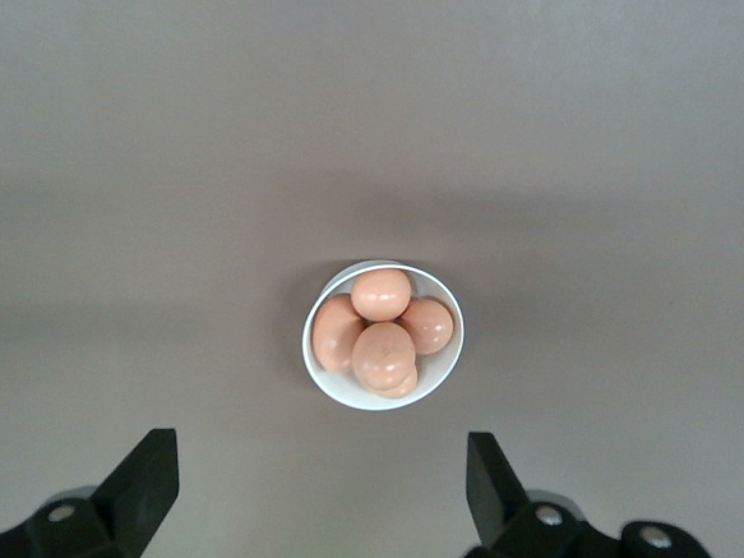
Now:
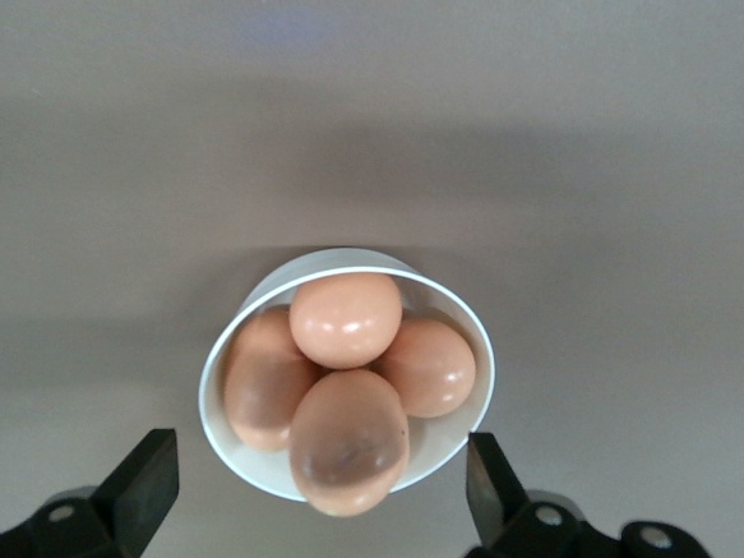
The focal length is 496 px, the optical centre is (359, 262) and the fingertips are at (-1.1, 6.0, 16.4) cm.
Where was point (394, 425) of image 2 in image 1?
[407, 345]
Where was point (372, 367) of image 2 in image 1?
[395, 321]
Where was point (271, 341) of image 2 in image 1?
[340, 311]
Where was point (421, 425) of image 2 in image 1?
[423, 362]
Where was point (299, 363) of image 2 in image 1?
[355, 321]
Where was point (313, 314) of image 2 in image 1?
[363, 291]
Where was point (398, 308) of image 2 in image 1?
[409, 289]
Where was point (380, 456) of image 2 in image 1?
[400, 360]
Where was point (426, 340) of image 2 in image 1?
[425, 308]
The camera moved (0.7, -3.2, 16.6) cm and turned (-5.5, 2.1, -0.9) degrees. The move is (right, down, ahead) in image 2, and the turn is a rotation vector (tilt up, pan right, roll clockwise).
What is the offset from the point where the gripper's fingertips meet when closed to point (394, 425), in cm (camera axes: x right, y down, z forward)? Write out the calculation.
Match in image 1: (407, 345)
Lens distortion: small
Corrected for the turn = (407, 345) rotated by (5.5, -2.1, 0.9) degrees = (387, 297)
Shift in y = 297 - 425 = -128 px
Pixels from centre = 297 - 262 = 35 px
Depth = (focal length * move down - pixels from centre * move ahead) / shift = (496 * (-3.2) - 35 * 16.6) / (-128) = (-1587.2 - 581) / (-128) = -2168.2 / (-128) = 16.9 cm
Right of the camera = (x - centre x) * depth / focal length = (394 - 359) * 16.9 / 496 = 1.2 cm
Down from the camera = (y - centre y) * depth / focal length = (425 - 262) * 16.9 / 496 = 5.6 cm
From the fingertips = (right, down, depth) - fingertips = (1.2, 5.6, 16.9) - (-1.1, 6.0, 16.4) = (2.3, -0.4, 0.5) cm
Between the fingers? maybe
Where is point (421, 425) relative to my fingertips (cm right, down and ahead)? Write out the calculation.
Match in image 1: (423, 362)
Lens distortion: small
Corrected for the turn = (423, 362) rotated by (5.5, -2.1, 0.9) degrees = (403, 314)
Shift in y = 314 - 425 = -111 px
Pixels from centre = 314 - 262 = 52 px
Depth = (focal length * move down - pixels from centre * move ahead) / shift = (496 * (-3.2) - 52 * 16.6) / (-111) = (-1587.2 - 863.2) / (-111) = -2450.4 / (-111) = 22.1 cm
Right of the camera = (x - centre x) * depth / focal length = (421 - 359) * 22.1 / 496 = 2.8 cm
Down from the camera = (y - centre y) * depth / focal length = (425 - 262) * 22.1 / 496 = 7.3 cm
From the fingertips = (right, down, depth) - fingertips = (2.8, 7.3, 22.1) - (-1.1, 6.0, 16.4) = (3.9, 1.3, 5.7) cm
Between the fingers? no
